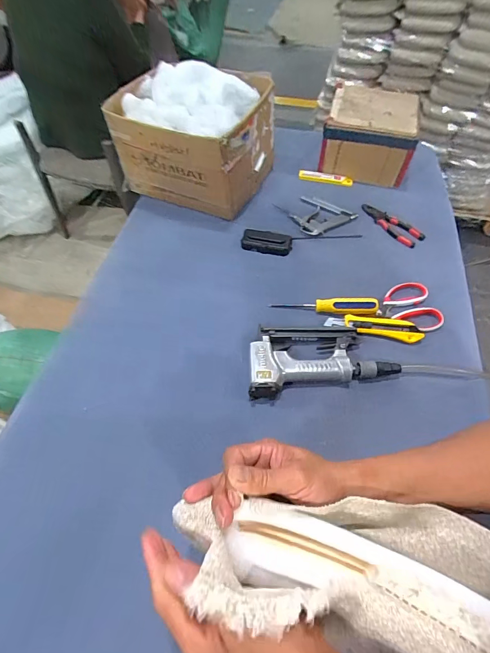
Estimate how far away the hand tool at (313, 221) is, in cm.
81.4
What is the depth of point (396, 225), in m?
0.781
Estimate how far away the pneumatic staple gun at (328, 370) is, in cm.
60.0
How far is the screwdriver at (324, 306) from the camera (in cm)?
65.9
